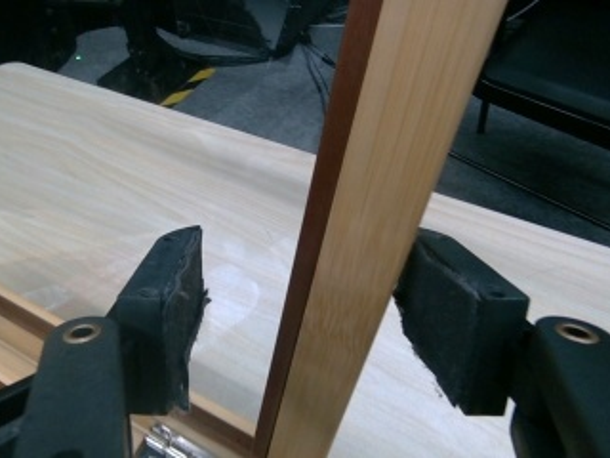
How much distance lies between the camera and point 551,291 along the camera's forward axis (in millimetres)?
298

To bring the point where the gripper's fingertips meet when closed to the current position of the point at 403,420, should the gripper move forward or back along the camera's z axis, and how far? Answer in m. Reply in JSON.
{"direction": "forward", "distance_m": 0.126}

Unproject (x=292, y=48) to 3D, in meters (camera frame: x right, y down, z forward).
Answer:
(-0.052, -0.716, 1.644)

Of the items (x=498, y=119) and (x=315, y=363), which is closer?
(x=315, y=363)

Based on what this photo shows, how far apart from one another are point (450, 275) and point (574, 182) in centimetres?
139.1

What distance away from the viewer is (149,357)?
0.234 ft

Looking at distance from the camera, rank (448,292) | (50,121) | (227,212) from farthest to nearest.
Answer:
(50,121) > (227,212) > (448,292)

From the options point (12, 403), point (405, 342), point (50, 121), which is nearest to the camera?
point (12, 403)

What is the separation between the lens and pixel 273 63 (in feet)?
5.229

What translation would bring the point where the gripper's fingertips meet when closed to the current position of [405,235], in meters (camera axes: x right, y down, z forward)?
(0.023, -0.005, -0.026)

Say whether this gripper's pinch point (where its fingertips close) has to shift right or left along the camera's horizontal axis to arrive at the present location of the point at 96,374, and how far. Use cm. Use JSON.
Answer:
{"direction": "left", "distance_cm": 2.6}

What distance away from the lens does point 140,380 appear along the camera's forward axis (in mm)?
72

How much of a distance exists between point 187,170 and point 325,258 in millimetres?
287

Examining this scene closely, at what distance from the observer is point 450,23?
0.068m

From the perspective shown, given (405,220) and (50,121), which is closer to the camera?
(405,220)

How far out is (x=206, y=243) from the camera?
12.13 inches

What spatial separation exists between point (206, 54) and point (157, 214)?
142.1 centimetres

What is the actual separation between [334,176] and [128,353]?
5.1 cm

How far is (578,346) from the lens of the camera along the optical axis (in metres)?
0.067

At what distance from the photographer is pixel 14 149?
364 mm

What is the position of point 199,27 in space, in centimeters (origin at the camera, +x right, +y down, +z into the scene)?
(-41.0, -77.8, 156.1)

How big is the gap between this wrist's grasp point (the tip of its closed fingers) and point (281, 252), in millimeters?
195

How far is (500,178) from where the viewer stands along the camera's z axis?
48.54 inches

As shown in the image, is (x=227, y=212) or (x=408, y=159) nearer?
(x=408, y=159)

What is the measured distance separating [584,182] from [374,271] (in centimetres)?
140.2

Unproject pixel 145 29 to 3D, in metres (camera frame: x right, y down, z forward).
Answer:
(-0.562, -0.705, 1.408)

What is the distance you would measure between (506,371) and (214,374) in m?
0.203
